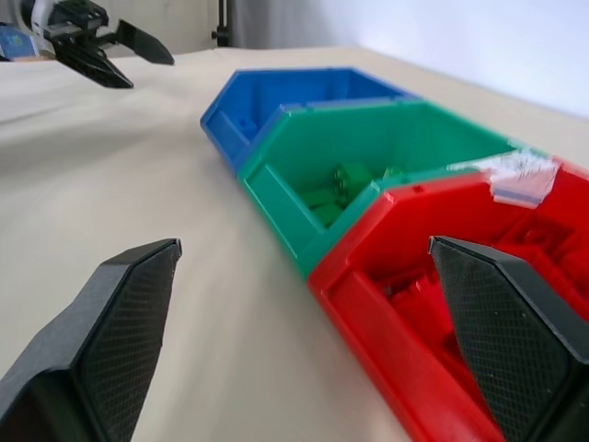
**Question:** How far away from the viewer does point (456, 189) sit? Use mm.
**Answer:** Roughly 195 millimetres

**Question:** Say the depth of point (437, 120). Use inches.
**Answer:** Roughly 11.9 inches

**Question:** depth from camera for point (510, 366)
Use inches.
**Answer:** Roughly 2.7 inches

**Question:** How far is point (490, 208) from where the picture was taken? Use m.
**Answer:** Roughly 0.219 metres

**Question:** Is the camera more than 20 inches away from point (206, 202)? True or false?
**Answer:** False

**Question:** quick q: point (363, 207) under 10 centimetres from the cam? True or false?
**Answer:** False

